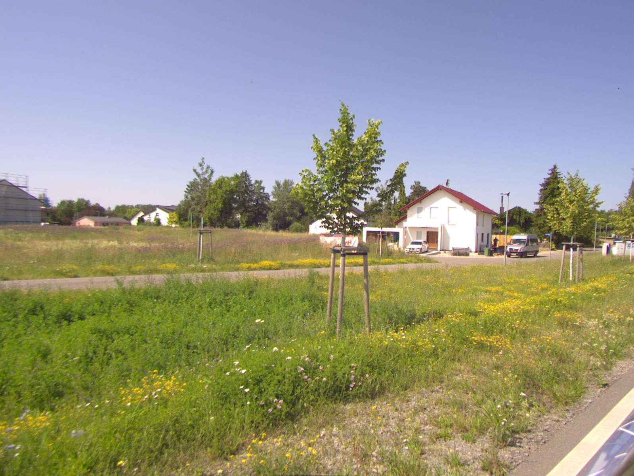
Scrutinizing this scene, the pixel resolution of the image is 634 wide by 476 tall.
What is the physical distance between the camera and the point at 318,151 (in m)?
7.07

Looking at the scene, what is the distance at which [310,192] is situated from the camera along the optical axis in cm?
671

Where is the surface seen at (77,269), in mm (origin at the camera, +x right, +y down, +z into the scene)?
(-9066, 1136, 14908)

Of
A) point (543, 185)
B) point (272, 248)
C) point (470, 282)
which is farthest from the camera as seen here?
point (543, 185)

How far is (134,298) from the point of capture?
9.55m

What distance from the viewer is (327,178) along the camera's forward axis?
6.56 meters

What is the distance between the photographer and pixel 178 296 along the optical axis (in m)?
9.96

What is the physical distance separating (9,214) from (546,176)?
93377mm

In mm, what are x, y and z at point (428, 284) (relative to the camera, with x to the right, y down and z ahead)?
(4112, 1628, 14481)

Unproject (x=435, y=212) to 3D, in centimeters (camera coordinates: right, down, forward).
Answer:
(1566, -328, 5175)

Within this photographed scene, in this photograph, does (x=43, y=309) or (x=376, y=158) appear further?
(x=43, y=309)

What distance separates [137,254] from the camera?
21055mm

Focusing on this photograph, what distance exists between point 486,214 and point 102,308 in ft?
174

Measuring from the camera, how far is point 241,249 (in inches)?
977

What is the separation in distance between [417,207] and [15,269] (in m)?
46.6

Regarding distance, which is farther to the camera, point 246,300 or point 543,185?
point 543,185

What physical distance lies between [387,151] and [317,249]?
75.4 feet

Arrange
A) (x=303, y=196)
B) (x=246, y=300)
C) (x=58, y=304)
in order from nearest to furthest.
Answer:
(x=303, y=196) < (x=58, y=304) < (x=246, y=300)

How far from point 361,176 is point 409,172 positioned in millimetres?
887

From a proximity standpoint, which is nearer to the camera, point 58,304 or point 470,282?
point 58,304

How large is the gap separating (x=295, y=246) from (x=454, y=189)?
95.6 ft

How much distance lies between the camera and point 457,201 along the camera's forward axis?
50.1 metres

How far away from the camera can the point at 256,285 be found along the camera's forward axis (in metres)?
12.7
